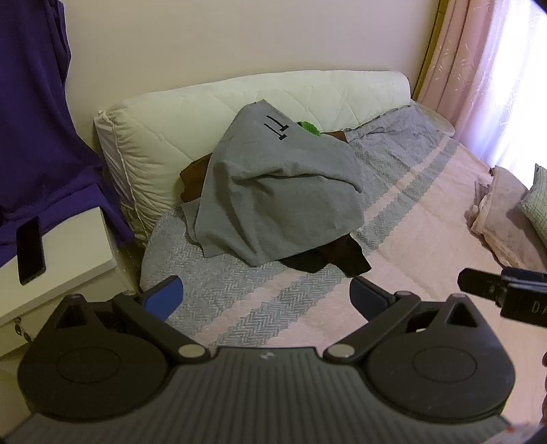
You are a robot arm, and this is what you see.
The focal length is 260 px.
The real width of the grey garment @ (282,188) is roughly 342 millimetres.
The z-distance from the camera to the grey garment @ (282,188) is 529 millimetres.
